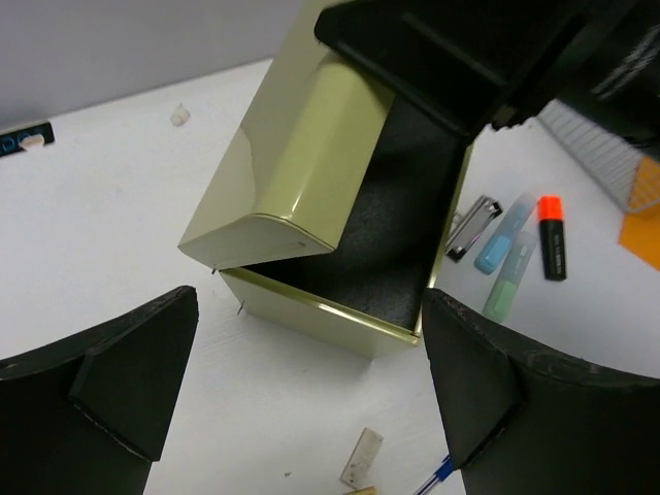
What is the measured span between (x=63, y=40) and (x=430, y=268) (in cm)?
44.5

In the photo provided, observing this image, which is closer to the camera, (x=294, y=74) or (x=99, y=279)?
(x=294, y=74)

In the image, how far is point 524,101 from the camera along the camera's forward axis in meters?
0.168

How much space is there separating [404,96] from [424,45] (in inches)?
0.78

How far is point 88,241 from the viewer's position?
46.0cm

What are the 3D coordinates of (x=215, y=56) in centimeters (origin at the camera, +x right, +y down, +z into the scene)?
(-13.8, -25.1, 51.8)

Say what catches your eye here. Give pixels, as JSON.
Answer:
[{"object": "open box", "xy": [340, 258]}]

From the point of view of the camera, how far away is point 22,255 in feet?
1.477

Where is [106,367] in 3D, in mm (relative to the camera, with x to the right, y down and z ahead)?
(-47, 25, 88)

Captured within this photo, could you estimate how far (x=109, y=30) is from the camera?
433mm

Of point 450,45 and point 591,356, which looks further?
point 591,356

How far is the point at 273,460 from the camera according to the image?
0.403 meters

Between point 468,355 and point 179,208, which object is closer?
point 468,355

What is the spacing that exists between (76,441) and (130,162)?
479 millimetres

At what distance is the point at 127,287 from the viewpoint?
447 mm

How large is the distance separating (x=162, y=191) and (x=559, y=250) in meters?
0.480

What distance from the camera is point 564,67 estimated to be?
15.3 cm

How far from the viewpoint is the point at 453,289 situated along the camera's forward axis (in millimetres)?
469
